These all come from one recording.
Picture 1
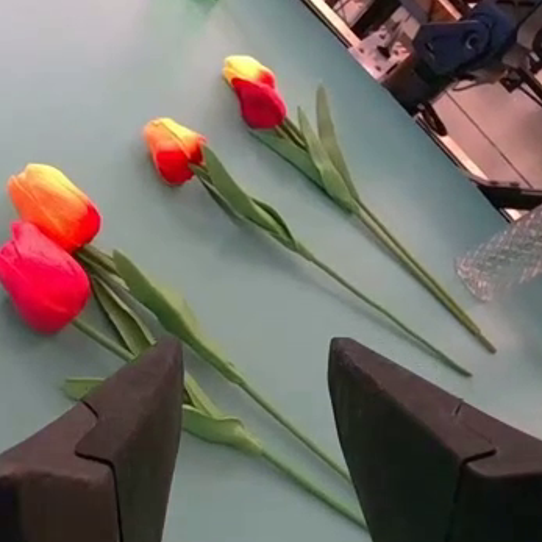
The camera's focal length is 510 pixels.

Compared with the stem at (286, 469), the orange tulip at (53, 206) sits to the left in the photo.
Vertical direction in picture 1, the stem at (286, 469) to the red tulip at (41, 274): up.
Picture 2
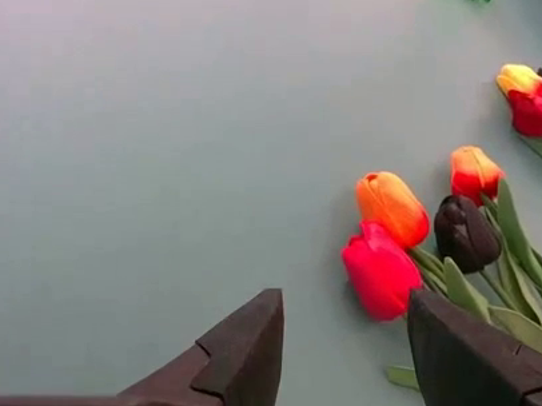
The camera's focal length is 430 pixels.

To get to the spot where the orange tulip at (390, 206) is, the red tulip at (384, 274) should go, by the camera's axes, 1 cm to the right, 3 cm up and 2 cm forward.
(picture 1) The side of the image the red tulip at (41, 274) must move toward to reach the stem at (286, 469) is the right.
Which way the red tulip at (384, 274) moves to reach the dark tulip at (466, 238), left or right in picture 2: right.
